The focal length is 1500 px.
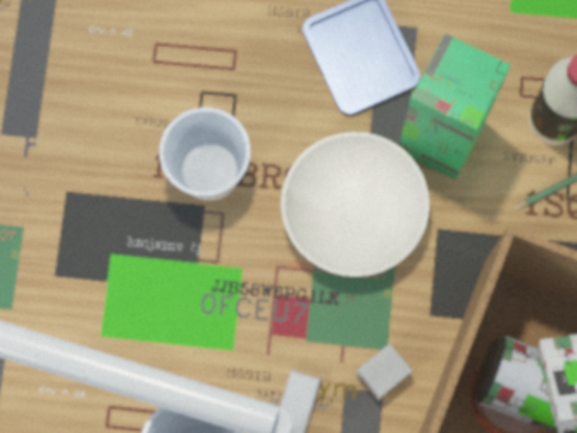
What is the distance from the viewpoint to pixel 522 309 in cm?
146.8

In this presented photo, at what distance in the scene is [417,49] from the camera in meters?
1.528

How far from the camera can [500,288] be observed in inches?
57.97

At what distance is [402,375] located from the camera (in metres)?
1.433

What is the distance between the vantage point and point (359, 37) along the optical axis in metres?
1.528

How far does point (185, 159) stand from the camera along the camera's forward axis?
1.501 meters

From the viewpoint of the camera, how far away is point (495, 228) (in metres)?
1.488
